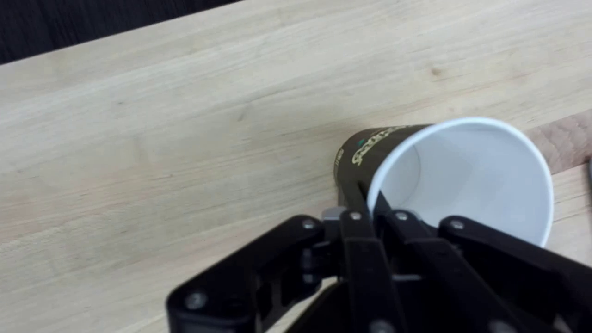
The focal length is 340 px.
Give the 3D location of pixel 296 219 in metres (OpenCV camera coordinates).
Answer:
(0.000, 0.018, 0.121)

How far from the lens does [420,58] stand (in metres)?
0.255

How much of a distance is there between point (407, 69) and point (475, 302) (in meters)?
0.210

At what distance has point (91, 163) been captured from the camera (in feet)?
0.756

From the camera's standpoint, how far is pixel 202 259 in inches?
9.73

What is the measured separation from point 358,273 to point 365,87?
188mm

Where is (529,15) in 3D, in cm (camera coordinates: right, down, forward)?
(17.9, -11.9, 26.3)

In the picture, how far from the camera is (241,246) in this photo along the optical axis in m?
0.250

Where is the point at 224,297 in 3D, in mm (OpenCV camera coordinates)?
(-19, 33, 86)

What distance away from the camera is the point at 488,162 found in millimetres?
184

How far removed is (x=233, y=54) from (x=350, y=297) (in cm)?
20.1

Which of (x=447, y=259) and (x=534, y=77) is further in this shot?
(x=534, y=77)

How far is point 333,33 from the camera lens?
24.4cm

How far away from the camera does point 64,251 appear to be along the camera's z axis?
233 millimetres

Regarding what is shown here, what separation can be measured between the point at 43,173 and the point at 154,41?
11.5 centimetres

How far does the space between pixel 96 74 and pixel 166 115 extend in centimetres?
5.1

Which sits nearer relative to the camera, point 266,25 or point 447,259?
point 447,259

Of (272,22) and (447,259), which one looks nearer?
(447,259)

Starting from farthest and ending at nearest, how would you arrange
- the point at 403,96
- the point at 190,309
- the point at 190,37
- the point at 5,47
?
1. the point at 5,47
2. the point at 403,96
3. the point at 190,37
4. the point at 190,309

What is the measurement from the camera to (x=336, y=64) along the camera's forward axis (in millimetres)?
247

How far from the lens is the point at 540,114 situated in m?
0.273

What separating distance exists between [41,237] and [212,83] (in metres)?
0.156

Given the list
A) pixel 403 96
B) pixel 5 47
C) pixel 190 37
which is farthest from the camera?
pixel 5 47
